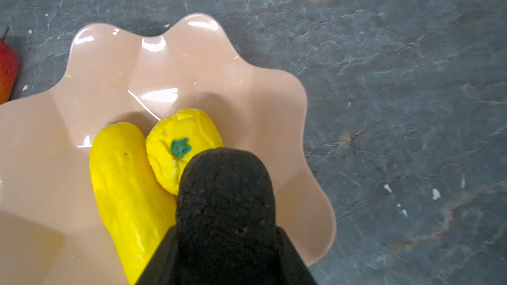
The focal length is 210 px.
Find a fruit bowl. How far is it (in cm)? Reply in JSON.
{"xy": [41, 255], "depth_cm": 15.5}
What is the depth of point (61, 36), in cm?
25.0
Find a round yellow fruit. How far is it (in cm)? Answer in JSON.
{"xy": [185, 134], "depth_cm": 15.3}
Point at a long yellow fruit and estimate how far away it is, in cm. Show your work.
Position in the image: (136, 205)
Endpoints: (100, 214), (162, 188)
Size in the image = sqrt((162 - 100)^2 + (214 - 188)^2) = 67 px
Actual size: about 4.7 cm
Distance from the camera = focal length * actual size / size in the image = 210 * 4.7 / 67 = 14.7 cm
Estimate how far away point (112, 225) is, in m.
0.15
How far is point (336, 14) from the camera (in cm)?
26.6
